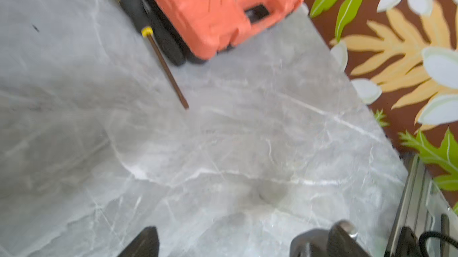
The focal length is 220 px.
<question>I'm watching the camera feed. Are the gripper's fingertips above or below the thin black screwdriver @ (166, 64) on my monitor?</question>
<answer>Below.</answer>
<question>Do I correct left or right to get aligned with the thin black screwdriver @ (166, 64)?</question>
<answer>Left.</answer>
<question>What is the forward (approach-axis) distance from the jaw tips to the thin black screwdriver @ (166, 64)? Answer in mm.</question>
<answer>Around 210 millimetres.</answer>
